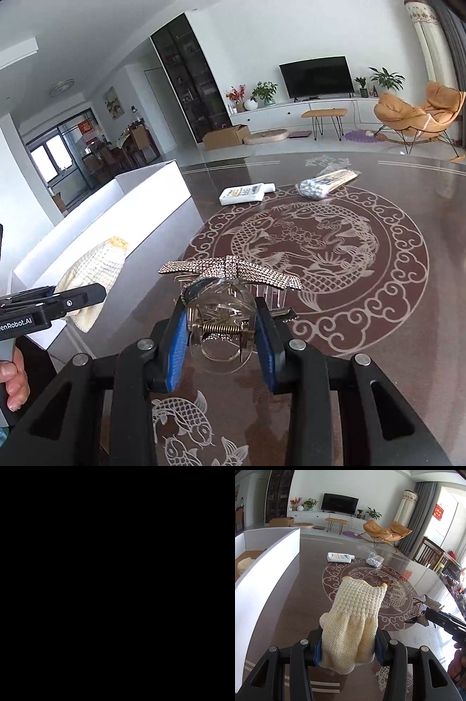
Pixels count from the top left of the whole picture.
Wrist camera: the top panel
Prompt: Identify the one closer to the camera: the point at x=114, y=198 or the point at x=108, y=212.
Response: The point at x=108, y=212.

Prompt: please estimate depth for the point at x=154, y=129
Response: 416.8 centimetres.

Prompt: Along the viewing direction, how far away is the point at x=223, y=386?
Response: 17.0 centimetres.

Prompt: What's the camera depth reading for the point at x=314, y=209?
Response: 34.5 centimetres.

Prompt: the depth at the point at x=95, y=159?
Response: 445.2 centimetres.

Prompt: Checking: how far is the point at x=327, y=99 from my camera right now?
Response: 212.9 centimetres.

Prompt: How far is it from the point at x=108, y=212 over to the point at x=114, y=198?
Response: 31.6 centimetres.

